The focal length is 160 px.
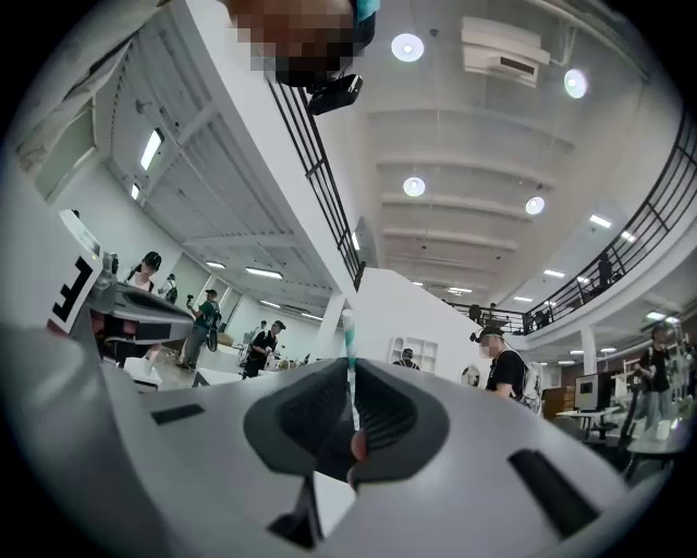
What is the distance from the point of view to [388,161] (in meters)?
4.33

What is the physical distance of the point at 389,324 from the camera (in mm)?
3896

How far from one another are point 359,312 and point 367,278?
1.05m

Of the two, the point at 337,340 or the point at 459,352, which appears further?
the point at 337,340

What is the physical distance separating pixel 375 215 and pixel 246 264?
436.5 cm

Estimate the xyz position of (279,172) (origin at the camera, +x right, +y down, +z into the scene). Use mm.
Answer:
(-749, -1090, 1439)

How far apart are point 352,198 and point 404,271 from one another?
586.0 centimetres

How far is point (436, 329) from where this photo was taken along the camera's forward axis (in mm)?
3557

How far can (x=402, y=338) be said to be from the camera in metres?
3.58

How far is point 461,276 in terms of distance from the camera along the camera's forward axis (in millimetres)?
7704

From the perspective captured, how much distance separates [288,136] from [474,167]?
16.317ft

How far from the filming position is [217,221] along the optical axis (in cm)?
278.9

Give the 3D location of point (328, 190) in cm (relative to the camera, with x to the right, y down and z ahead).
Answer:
(-41.7, -154.3, 264.6)

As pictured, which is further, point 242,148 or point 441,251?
point 441,251

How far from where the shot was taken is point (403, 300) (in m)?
4.15

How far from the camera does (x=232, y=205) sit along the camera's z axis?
7.408 feet

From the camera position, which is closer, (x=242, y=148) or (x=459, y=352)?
(x=242, y=148)
